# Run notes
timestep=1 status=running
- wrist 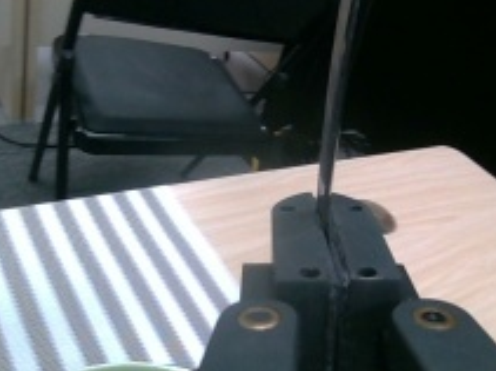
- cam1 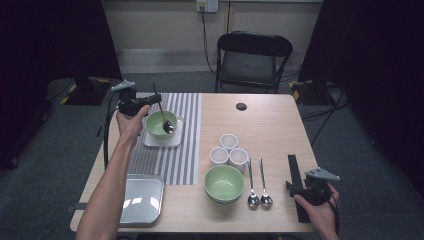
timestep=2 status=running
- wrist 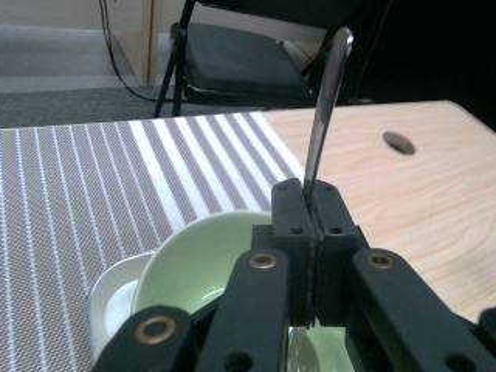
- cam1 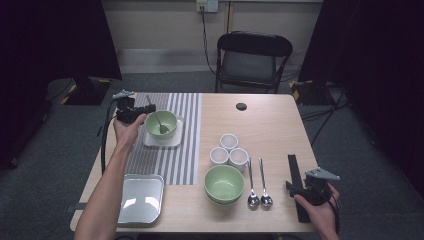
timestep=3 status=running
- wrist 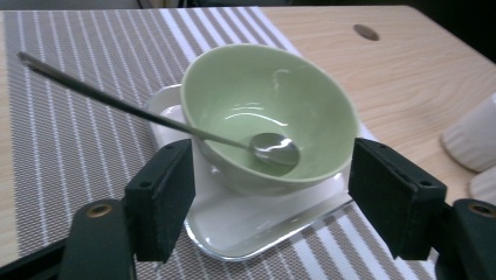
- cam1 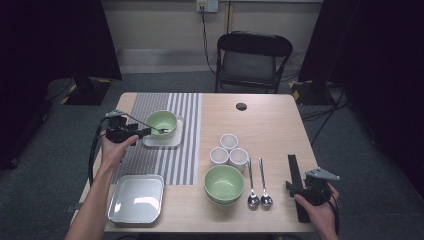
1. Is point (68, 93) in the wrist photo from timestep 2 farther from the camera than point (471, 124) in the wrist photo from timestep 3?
Yes.
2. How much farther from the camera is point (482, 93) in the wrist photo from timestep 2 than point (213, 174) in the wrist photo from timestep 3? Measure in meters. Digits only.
0.91
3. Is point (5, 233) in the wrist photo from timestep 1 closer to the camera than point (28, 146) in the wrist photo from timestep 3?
No.
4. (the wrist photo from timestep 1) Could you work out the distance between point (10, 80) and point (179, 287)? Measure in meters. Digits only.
1.27
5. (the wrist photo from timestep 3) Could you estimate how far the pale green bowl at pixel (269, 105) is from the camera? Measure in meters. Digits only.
0.23
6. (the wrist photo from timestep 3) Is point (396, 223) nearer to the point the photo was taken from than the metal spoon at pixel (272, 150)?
Yes.
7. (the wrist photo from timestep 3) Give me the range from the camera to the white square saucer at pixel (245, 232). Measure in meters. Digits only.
0.18
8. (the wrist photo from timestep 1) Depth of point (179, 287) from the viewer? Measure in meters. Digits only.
0.34
